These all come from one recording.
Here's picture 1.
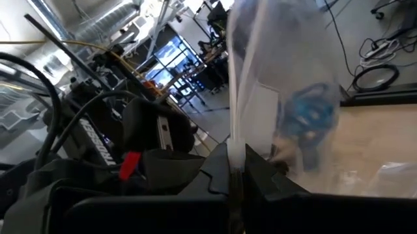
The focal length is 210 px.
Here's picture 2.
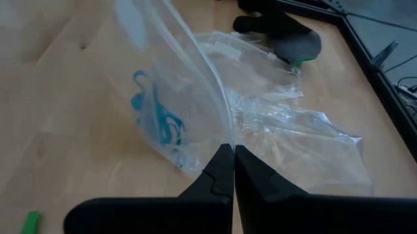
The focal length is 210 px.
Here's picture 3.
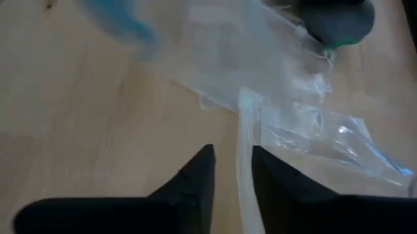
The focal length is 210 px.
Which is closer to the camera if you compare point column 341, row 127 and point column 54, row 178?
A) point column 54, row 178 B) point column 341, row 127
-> A
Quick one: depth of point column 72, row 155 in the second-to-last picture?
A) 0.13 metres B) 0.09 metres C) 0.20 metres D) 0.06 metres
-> C
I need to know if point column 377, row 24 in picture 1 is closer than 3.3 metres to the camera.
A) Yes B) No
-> A
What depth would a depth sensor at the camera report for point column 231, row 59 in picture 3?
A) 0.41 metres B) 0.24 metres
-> B
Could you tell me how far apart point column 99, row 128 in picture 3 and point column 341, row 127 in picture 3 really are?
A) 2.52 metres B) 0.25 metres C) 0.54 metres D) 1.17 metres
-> B
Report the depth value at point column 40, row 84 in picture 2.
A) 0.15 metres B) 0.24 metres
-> B
